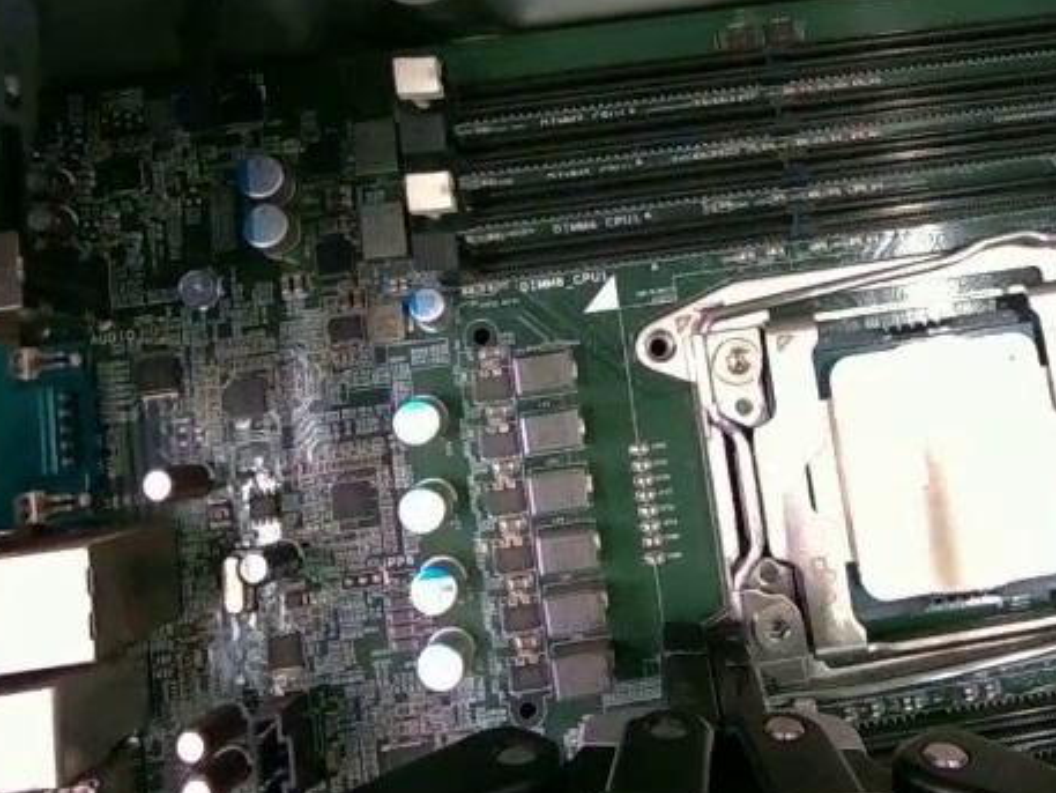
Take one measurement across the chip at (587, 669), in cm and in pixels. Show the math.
True size: about 1.0 cm
Opposite edges: (551, 674), (610, 666)
Size in the image = sqrt((610 - 551)^2 + (674 - 666)^2) = 60 px
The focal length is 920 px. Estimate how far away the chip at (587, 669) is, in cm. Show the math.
Distance from the camera = focal length * true size / size in the image = 920 * 1.0 / 60 = 15.3 cm
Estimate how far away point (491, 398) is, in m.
0.164
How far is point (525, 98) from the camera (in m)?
0.171
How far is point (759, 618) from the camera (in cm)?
15.8
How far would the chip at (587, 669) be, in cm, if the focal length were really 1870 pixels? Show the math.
Distance from the camera = focal length * true size / size in the image = 1870 * 1.0 / 60 = 31.2 cm
